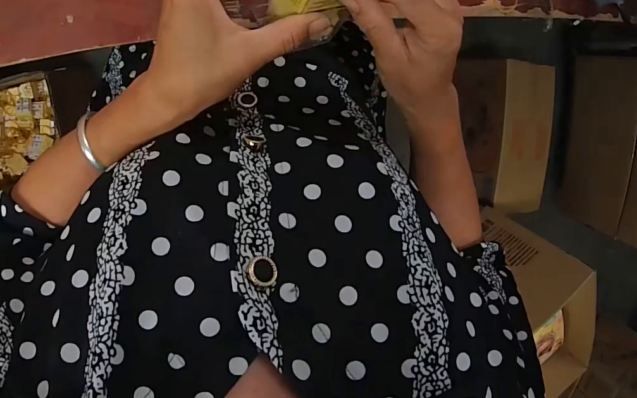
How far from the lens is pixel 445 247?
10.24 inches

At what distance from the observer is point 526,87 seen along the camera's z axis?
0.934 m

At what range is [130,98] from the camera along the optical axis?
0.243 m

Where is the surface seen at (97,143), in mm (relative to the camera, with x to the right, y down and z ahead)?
(-161, -36, 253)

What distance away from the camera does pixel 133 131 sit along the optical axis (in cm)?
24.8

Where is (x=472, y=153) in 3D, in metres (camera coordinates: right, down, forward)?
(0.431, -0.105, 1.028)

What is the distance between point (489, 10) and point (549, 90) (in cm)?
68.4

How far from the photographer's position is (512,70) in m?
0.904

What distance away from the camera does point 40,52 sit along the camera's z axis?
0.985 feet

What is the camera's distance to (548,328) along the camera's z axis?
82.8 cm

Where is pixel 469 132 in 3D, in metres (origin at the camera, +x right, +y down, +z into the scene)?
(0.428, -0.163, 1.030)

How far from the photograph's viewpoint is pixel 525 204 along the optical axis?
3.470 feet

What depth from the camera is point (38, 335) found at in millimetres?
168

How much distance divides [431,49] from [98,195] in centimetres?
23.1
